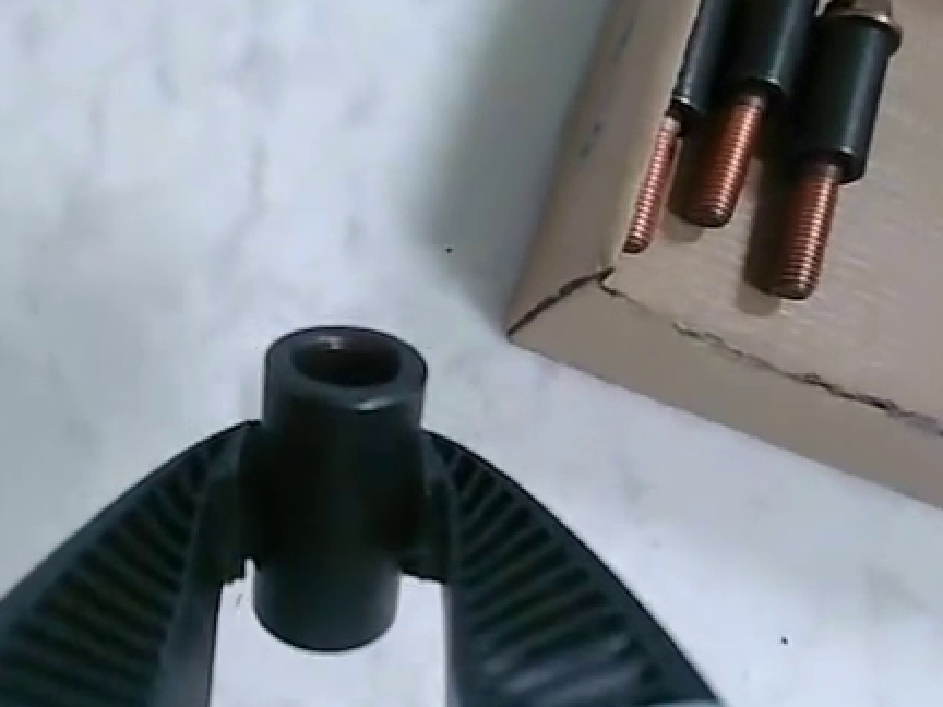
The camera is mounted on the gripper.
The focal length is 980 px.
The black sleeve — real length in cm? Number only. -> 4.2
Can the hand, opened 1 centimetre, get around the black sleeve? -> Nope
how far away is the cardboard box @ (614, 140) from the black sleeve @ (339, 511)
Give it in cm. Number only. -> 9.7
